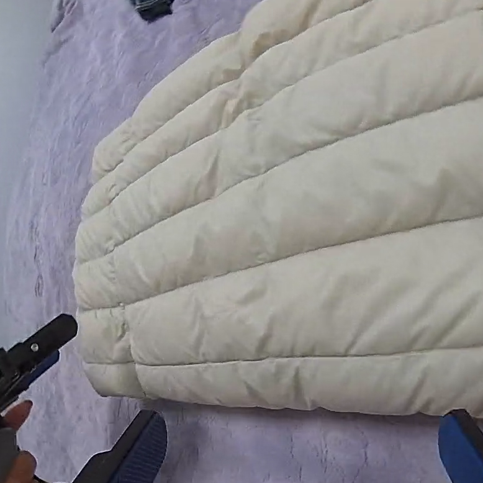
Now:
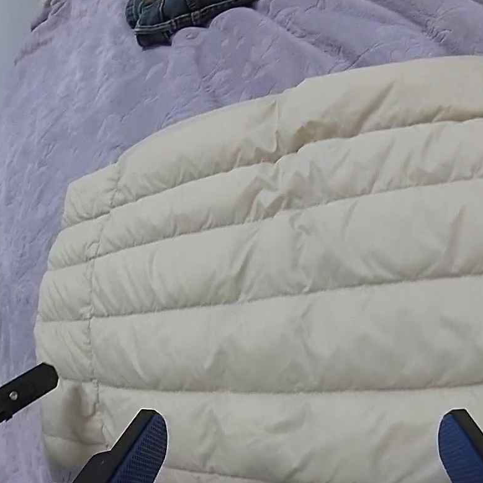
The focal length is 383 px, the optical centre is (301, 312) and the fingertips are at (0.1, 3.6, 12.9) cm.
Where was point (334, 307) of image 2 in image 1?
[282, 176]
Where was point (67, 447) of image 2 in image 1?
[106, 371]
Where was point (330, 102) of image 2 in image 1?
[276, 14]
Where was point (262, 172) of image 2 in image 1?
[228, 87]
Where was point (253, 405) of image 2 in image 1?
[227, 283]
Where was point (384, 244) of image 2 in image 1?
[319, 111]
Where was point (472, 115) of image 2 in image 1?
out of view
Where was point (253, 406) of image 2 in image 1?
[227, 284]
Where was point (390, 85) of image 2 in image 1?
out of view
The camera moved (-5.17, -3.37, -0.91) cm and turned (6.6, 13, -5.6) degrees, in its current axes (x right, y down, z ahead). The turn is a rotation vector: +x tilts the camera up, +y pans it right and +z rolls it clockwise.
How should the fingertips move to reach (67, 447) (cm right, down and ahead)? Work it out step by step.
Same point in image 1: (106, 371)
Lens distortion: too large to triangulate
Depth ≈ 26.7 cm
Right of the camera ≈ -19.9 cm
Down from the camera ≈ 11.5 cm
From the fingertips = (right, down, depth) - fingertips = (-19.9, 11.5, 26.7) - (0.1, 3.6, 12.9) = (-20.0, 7.9, 13.8) cm
If I closed now, would that point be between the fingertips? no
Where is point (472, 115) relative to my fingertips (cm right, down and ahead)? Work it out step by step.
Same point in image 1: out of view, so can't triangulate
Depth ≈ 17.8 cm
Right of the camera ≈ 9.6 cm
Down from the camera ≈ -11.0 cm
From the fingertips = (right, down, depth) - fingertips = (9.6, -11.0, 17.8) - (0.1, 3.6, 12.9) = (9.5, -14.6, 4.9) cm
If I closed now, would that point be between the fingertips? no
